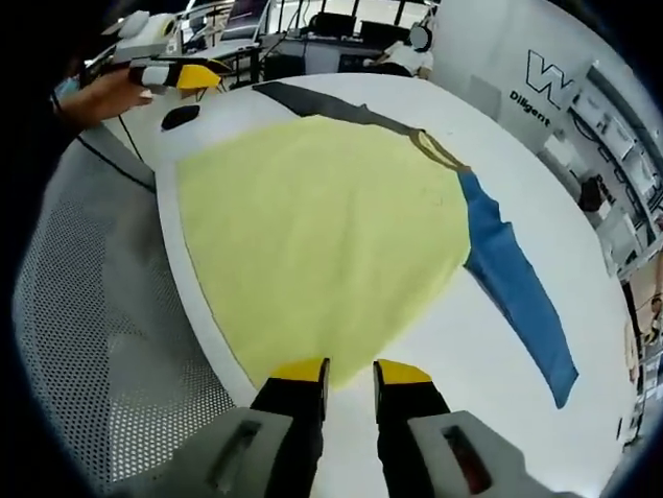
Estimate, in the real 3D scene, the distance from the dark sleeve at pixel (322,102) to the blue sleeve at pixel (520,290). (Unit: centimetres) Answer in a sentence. The distance of the dark sleeve at pixel (322,102) from the blue sleeve at pixel (520,290) is about 49.8 centimetres.
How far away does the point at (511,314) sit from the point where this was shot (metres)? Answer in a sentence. In camera coordinates, the point at (511,314) has a depth of 0.191 metres.
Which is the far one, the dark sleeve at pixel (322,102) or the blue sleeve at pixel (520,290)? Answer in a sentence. Between the dark sleeve at pixel (322,102) and the blue sleeve at pixel (520,290), the one lying at greater depth is the dark sleeve.
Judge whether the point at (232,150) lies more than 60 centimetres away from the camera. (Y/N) N.
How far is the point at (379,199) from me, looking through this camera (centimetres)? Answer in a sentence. The depth of the point at (379,199) is 25.7 centimetres.
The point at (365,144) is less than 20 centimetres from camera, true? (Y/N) N.
